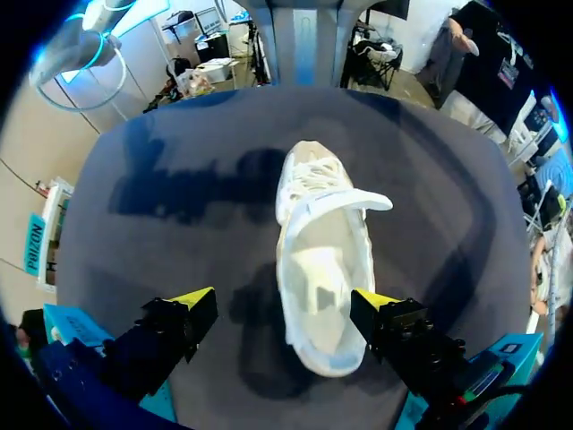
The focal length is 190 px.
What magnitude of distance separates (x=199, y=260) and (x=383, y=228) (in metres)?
0.28

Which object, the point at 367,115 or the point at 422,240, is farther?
the point at 367,115

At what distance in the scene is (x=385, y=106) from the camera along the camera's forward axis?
35.7cm

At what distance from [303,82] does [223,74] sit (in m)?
1.67

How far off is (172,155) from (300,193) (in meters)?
0.32

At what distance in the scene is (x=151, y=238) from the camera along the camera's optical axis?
0.914ft

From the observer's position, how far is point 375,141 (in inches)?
12.41

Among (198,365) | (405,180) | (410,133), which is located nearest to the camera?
(198,365)

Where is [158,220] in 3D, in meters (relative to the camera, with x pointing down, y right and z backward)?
(0.002, -0.231, -0.289)

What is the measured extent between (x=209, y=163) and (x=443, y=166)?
48.6cm

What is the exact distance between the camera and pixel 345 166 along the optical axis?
29.9cm

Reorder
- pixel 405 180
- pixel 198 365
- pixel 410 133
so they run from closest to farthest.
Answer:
pixel 198 365 → pixel 405 180 → pixel 410 133

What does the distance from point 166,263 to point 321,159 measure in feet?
0.93

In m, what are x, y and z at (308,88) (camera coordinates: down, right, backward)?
(-0.326, 0.058, -0.387)

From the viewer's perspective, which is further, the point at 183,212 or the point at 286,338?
the point at 183,212

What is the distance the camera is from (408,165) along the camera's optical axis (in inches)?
11.58

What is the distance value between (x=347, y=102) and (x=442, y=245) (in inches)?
14.16

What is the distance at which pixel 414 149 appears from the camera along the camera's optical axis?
308 mm

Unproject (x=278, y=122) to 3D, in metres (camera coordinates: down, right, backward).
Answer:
(-0.194, -0.012, -0.344)

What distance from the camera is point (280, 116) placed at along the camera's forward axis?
350 mm

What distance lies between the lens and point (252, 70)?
5.841ft

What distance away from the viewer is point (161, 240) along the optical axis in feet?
0.91

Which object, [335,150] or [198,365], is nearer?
[198,365]
